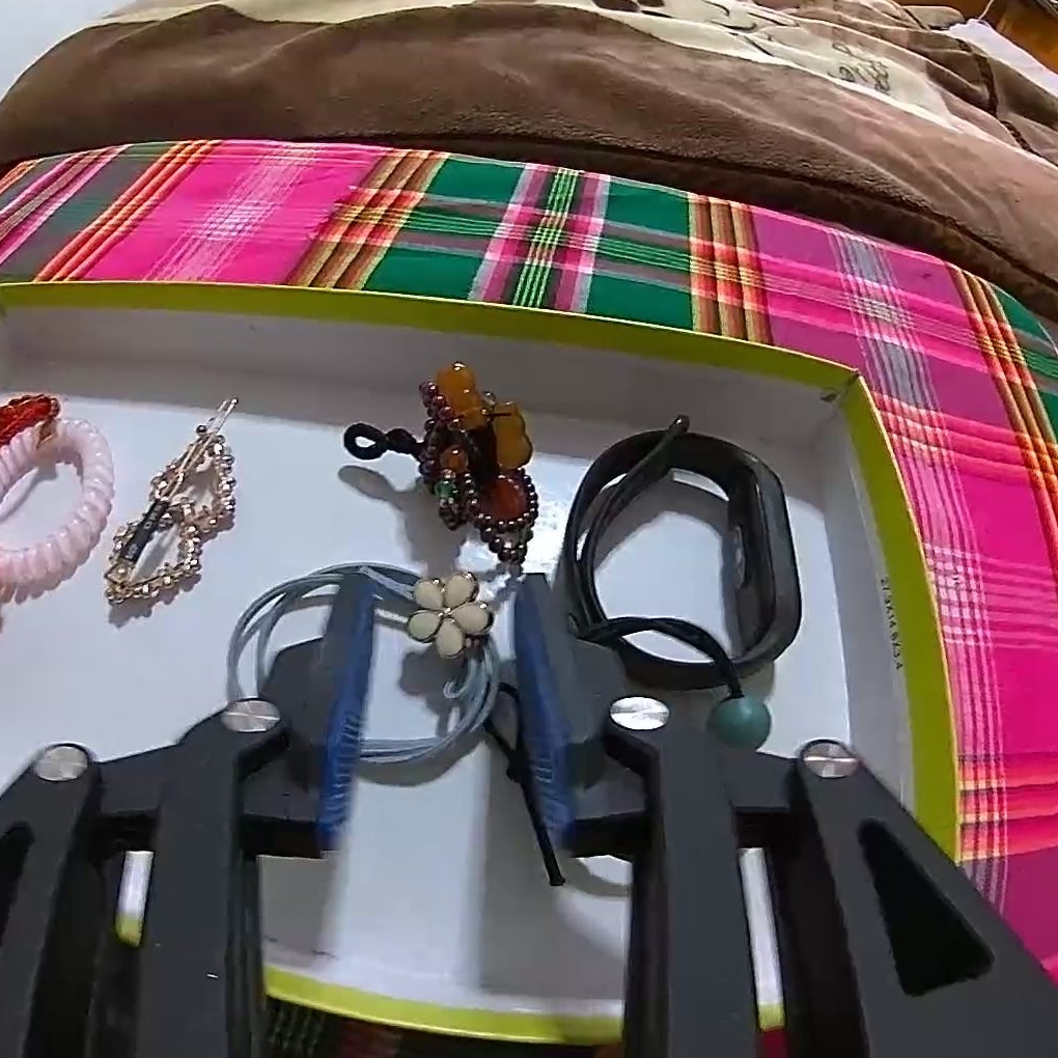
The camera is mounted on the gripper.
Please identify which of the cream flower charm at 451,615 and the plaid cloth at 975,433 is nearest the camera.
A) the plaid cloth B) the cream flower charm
B
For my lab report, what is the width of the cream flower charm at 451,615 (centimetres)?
1.6 centimetres
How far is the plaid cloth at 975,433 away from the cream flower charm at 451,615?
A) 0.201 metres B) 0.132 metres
A
